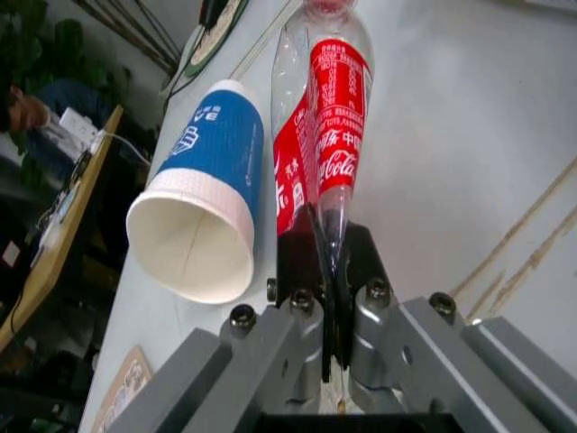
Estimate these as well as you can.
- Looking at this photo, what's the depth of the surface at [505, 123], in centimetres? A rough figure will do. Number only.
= 13
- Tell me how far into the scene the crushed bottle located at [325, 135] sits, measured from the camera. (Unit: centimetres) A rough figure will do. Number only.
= 13
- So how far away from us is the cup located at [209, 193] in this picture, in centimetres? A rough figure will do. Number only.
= 15
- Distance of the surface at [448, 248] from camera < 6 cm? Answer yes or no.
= No
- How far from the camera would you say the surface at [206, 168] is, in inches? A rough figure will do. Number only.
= 6
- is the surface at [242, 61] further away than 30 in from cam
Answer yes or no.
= No
